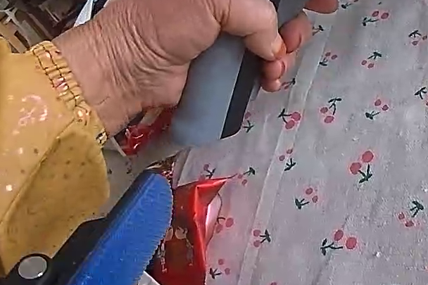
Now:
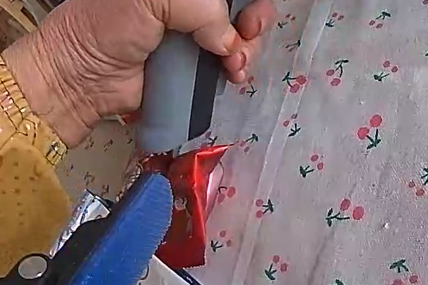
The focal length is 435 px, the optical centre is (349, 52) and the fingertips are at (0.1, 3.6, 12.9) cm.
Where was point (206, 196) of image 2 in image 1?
[205, 227]
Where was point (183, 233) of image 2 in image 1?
[183, 260]
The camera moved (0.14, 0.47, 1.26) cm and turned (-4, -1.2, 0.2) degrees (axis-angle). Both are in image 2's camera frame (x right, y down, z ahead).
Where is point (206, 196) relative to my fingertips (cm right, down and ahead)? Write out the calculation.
Same point in image 1: (205, 227)
Lens distortion: too large to triangulate
Depth by eye ≈ 22.5 cm
Right of the camera ≈ -8.0 cm
Down from the camera ≈ 8.1 cm
Offset = (right, down, depth) − fingertips = (-8.0, 8.1, 22.5) − (0.1, 3.6, 12.9) = (-8.1, 4.5, 9.6) cm
If I closed now, would that point be between the fingertips? no
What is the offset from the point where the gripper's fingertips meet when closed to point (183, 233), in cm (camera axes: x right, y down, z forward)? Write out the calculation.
Same point in image 1: (183, 260)
Lens distortion: too large to triangulate
Depth by eye ≈ 19.2 cm
Right of the camera ≈ -8.3 cm
Down from the camera ≈ 9.0 cm
Offset = (right, down, depth) − fingertips = (-8.3, 9.0, 19.2) − (0.1, 3.6, 12.9) = (-8.4, 5.4, 6.3) cm
If I closed now, would that point be between the fingertips? no
